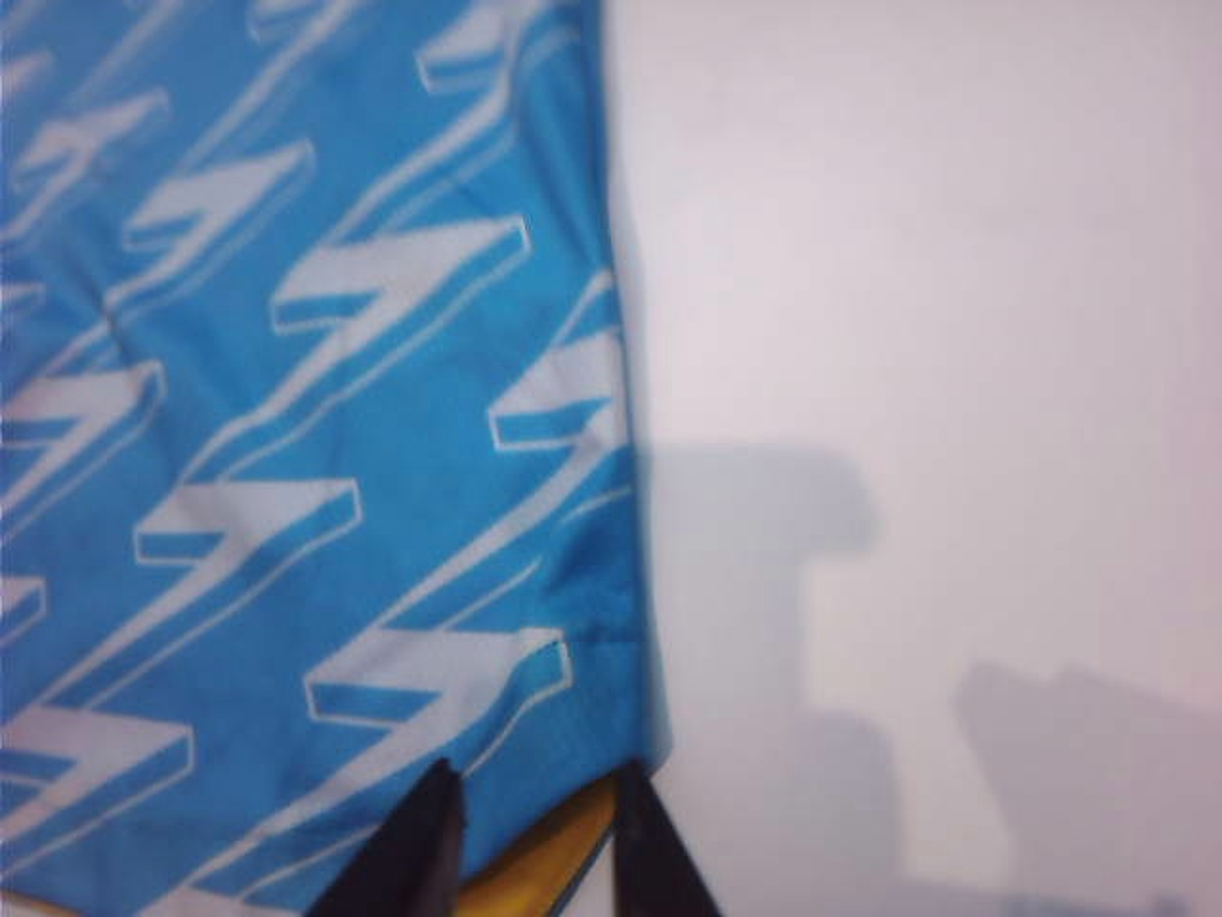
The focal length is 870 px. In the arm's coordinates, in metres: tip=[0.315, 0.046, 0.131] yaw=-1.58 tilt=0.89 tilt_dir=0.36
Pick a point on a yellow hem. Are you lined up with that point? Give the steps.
Yellow hem: pixel (552, 856)
Going straight down, the gripper lands at: (789, 746)
Error right in the image ≈ -0.057 m
Error up in the image ≈ -0.027 m
Image right, in the arm's axes = (cos(yaw), sin(yaw)) = (cos(-1.58), sin(-1.58)) = (-0.009, -1.000)
Image up, in the arm's axes = (-sin(yaw), cos(yaw)) = (1.000, -0.009)
Move = error right · image right + error up · image up = -0.057 · (-0.009, -1.000) + (-0.027) · (1.000, -0.009) = (-0.026, 0.057) m
Target = tip + move = (0.315, 0.046) + (-0.026, 0.057) = (0.289, 0.103) m
Distance to move = √((-0.026)² + 0.057²) = 0.063 m
Lined up (within 0.02 m)? 0.063 ≥ 0.02, so no
